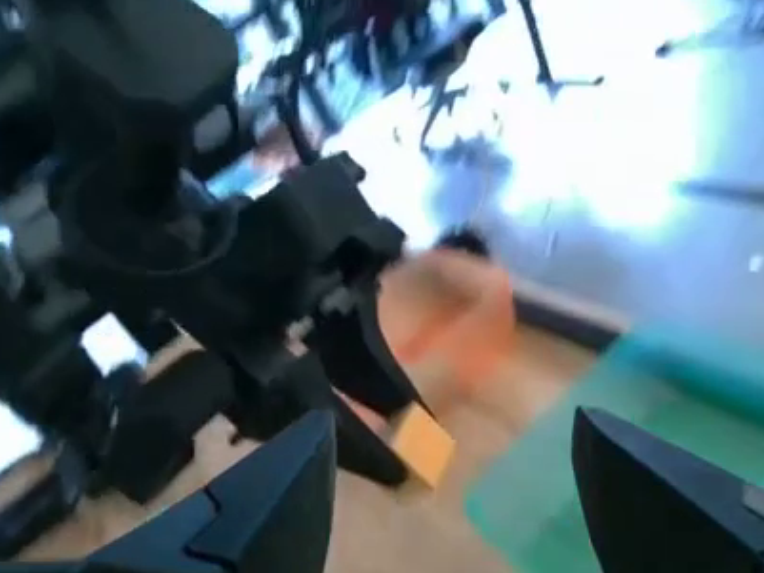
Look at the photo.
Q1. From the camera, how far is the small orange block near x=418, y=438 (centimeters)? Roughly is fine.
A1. Roughly 29 centimeters

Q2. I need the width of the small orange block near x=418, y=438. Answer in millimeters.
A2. Roughly 35 millimeters

